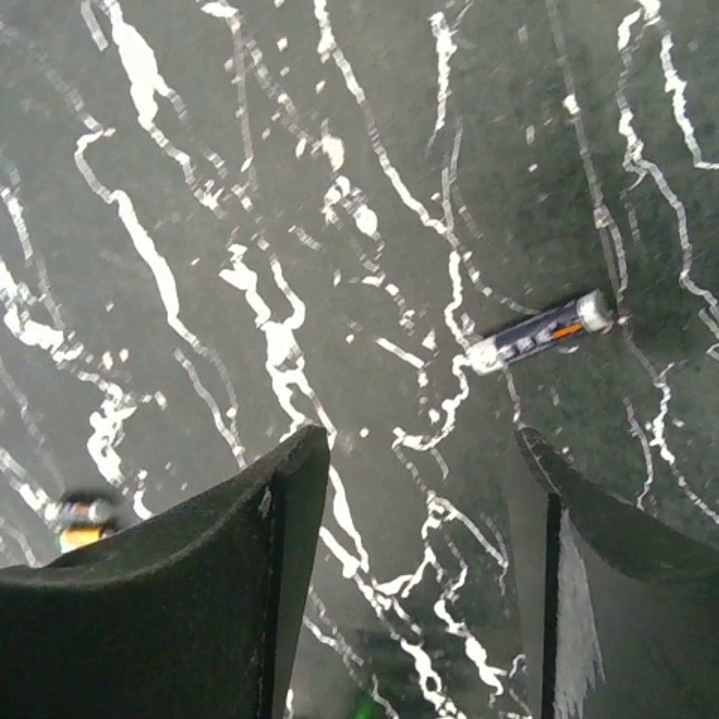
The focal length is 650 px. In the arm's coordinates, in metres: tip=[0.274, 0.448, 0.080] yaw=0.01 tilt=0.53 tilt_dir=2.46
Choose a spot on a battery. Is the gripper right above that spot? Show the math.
Battery: at (584, 315)
Going straight down, the gripper lands at: (494, 337)
Error right in the image ≈ 0.025 m
Error up in the image ≈ 0.012 m
Image right, in the arm's axes = (cos(yaw), sin(yaw)) = (cos(0.01), sin(0.01)) = (1.000, 0.010)
Image up, in the arm's axes = (-sin(yaw), cos(yaw)) = (-0.010, 1.000)
Move = error right × image right + error up × image up = 0.025 × (1.000, 0.010) + 0.012 × (-0.010, 1.000) = (0.025, 0.012) m
Goal = tip + move = (0.274, 0.448) + (0.025, 0.012) = (0.299, 0.460) m
Length of the move = √(0.025² + 0.012²) = 0.028 m
Lined up (within 0.02 m)? 0.028 ≥ 0.02, so no
